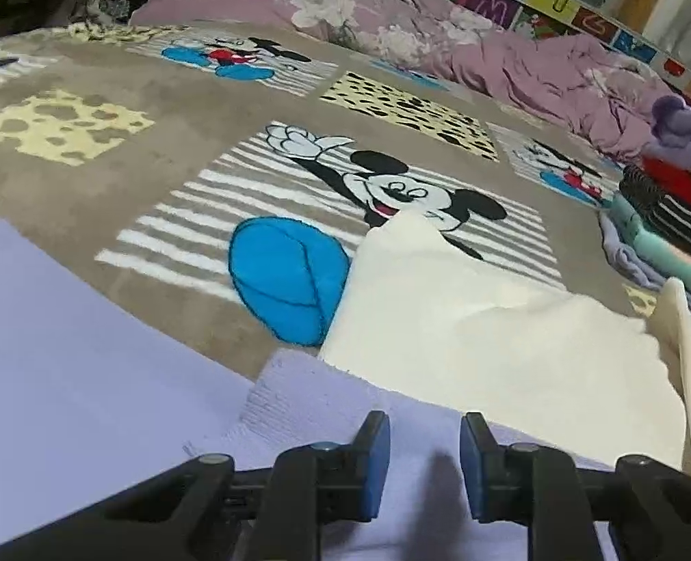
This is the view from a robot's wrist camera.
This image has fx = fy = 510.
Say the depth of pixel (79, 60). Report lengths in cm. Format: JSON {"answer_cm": 52.7}
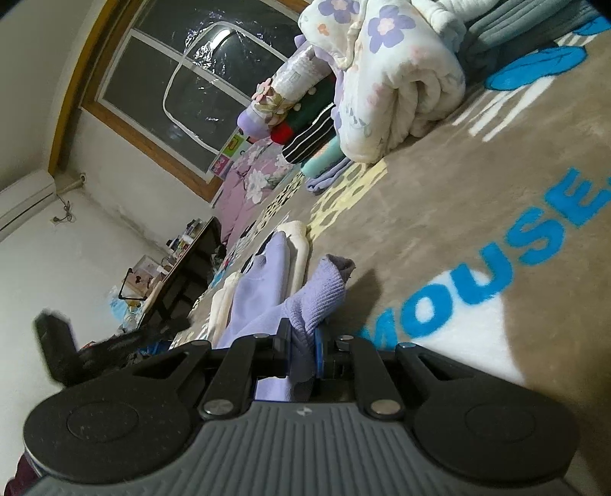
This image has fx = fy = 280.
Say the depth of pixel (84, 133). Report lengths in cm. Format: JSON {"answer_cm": 175.7}
